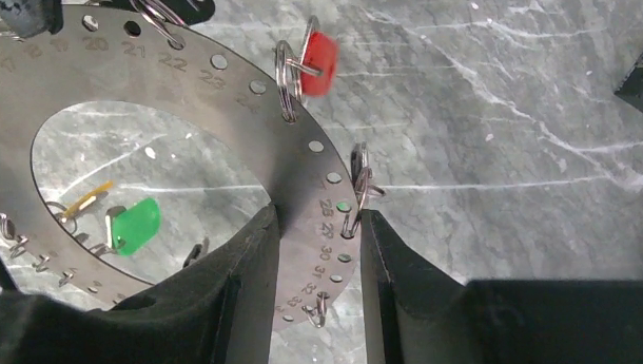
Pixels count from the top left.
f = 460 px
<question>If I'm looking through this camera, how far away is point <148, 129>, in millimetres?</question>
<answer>306 millimetres</answer>
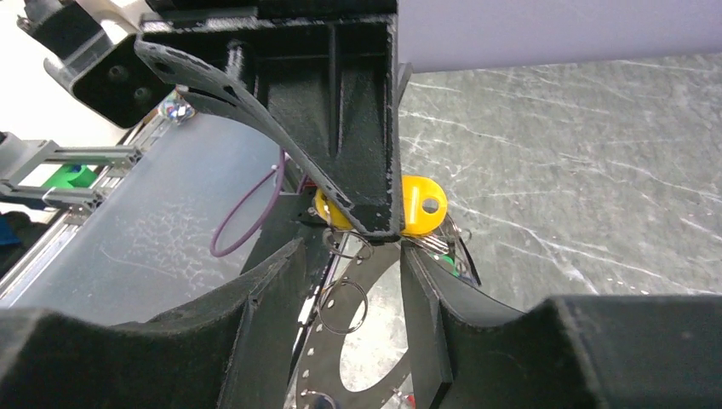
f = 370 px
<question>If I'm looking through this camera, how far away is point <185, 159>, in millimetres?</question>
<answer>707 millimetres</answer>
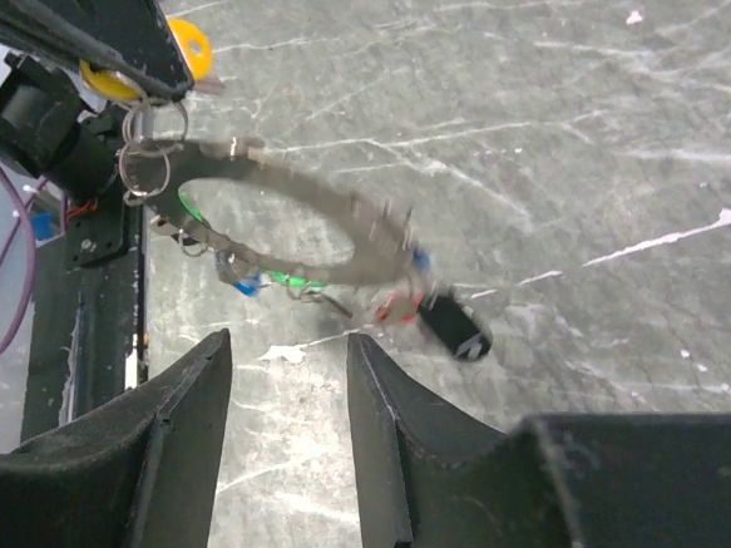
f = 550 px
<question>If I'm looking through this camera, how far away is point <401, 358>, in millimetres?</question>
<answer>367 millimetres</answer>
